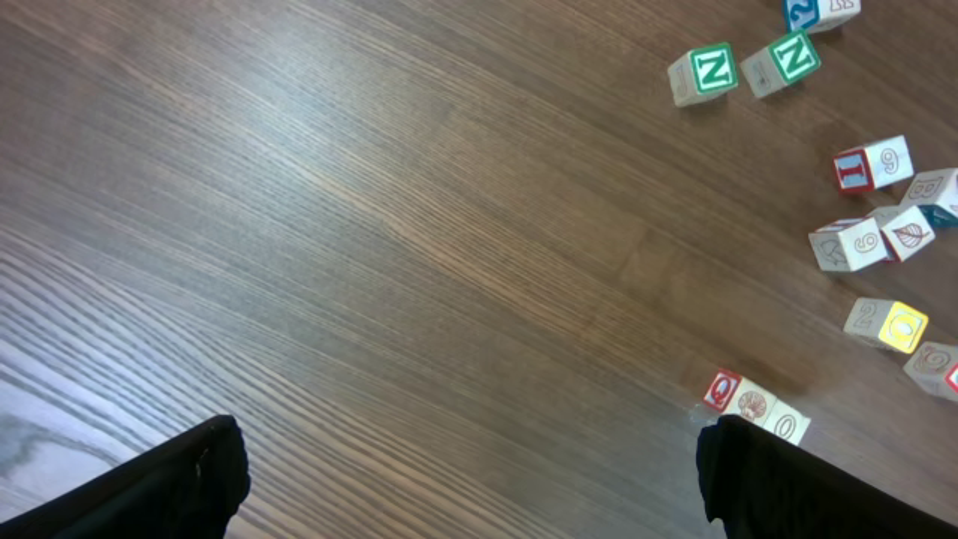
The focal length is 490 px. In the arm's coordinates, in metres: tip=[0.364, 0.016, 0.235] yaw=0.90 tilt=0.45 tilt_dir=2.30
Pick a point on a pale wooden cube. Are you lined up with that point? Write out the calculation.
Pale wooden cube: pixel (883, 322)
Where the gripper would land: (448, 313)
Error right in the image: about 0.305 m
Error up in the image: about -0.003 m
Image right, in the arm's axes = (cos(yaw), sin(yaw)) = (cos(0.90), sin(0.90)) = (0.622, 0.783)
Image up, in the arm's axes = (-sin(yaw), cos(yaw)) = (-0.783, 0.622)
Move = error right * image right + error up * image up = 0.305 * (0.622, 0.783) + (-0.003) * (-0.783, 0.622) = (0.192, 0.237) m
Target = tip + move = (0.364, 0.016) + (0.192, 0.237) = (0.556, 0.253) m
Length of the move = sqrt(0.192^2 + 0.237^2) = 0.305 m
Lined up (within 0.02 m)? 0.305 >= 0.02, so no
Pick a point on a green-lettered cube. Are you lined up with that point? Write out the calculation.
Green-lettered cube: pixel (704, 75)
Where the gripper would land: (448, 313)
Error right in the image: about 0.167 m
Error up in the image: about 0.162 m
Image right, in the arm's axes = (cos(yaw), sin(yaw)) = (cos(0.90), sin(0.90)) = (0.622, 0.783)
Image up, in the arm's axes = (-sin(yaw), cos(yaw)) = (-0.783, 0.622)
Move = error right * image right + error up * image up = 0.167 * (0.622, 0.783) + 0.162 * (-0.783, 0.622) = (-0.023, 0.232) m
Target = tip + move = (0.364, 0.016) + (-0.023, 0.232) = (0.341, 0.248) m
Length of the move = sqrt((-0.023)^2 + 0.232^2) = 0.233 m
Lined up (within 0.02 m)? 0.233 >= 0.02, so no
